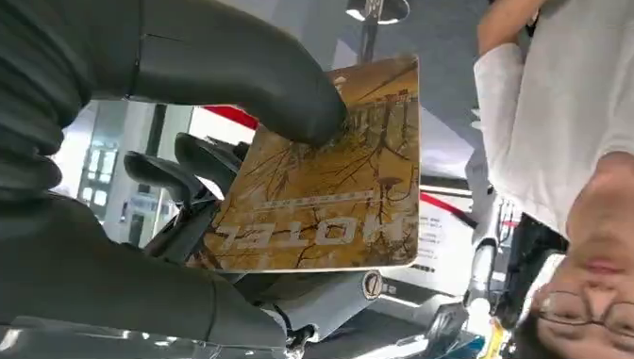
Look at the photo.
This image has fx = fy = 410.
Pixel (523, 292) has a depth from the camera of 65 in.
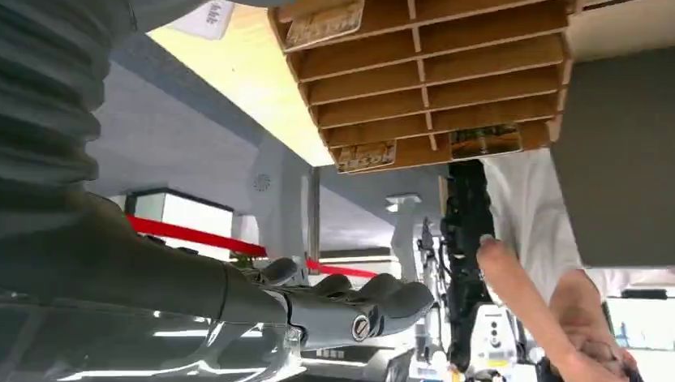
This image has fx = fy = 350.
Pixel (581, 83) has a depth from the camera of 16 in.
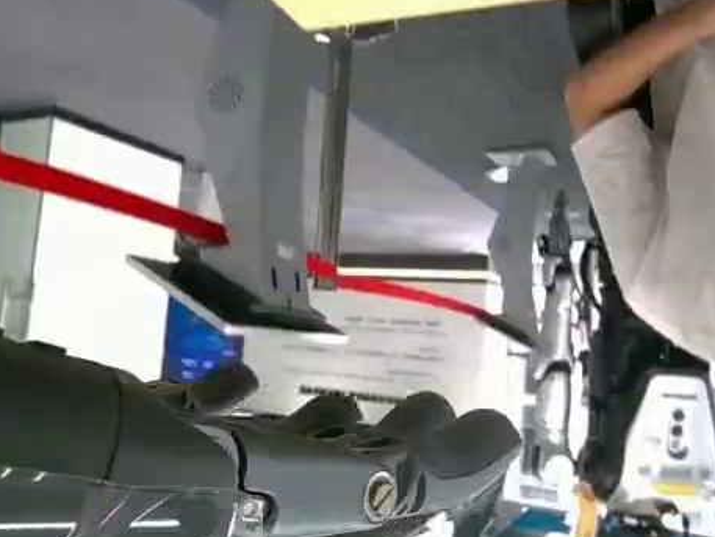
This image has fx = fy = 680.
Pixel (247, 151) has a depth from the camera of 57 in.
